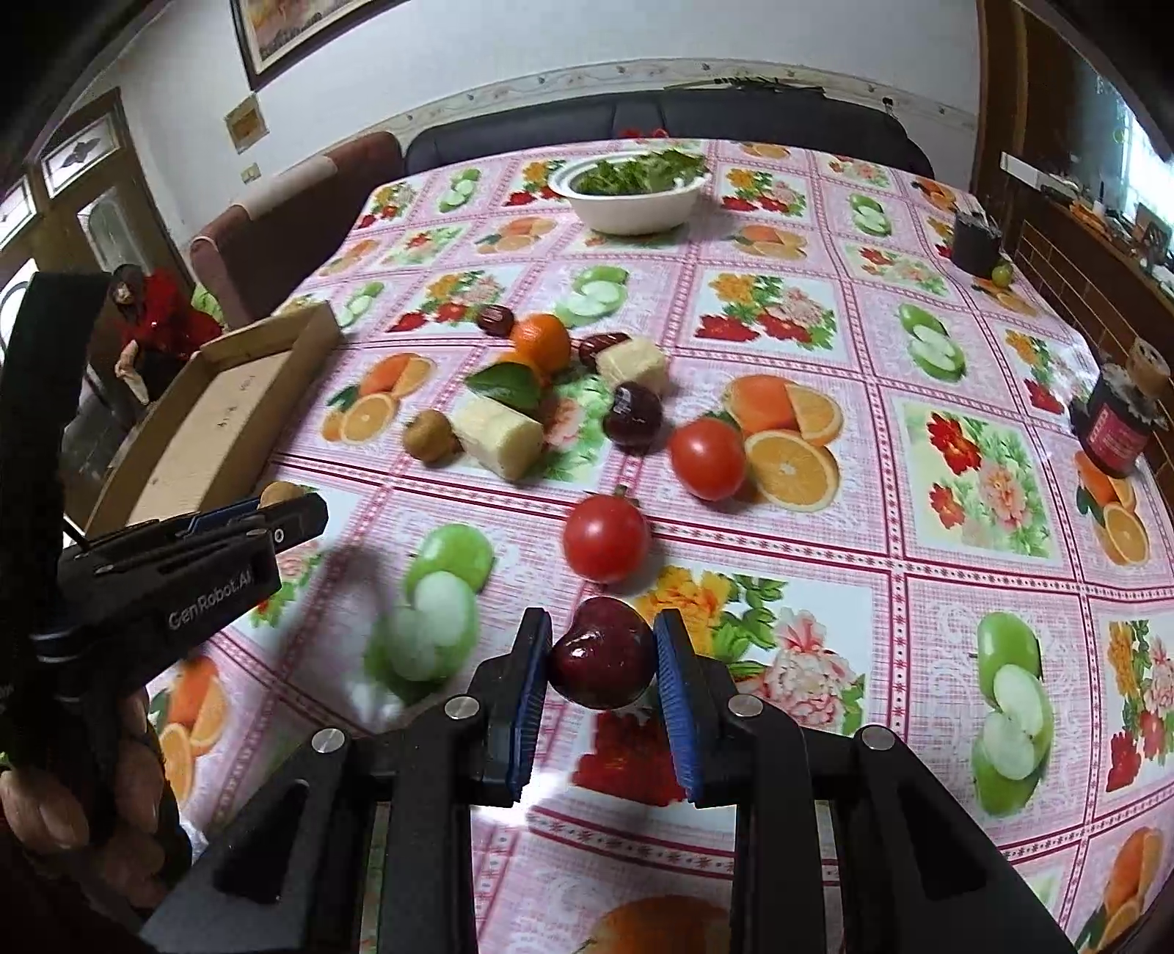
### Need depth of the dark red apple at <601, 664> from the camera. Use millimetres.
107 millimetres

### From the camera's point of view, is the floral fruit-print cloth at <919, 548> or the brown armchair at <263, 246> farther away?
the brown armchair

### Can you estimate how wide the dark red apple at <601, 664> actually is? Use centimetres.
2.5 centimetres

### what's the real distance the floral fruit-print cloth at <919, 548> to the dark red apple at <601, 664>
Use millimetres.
152 millimetres

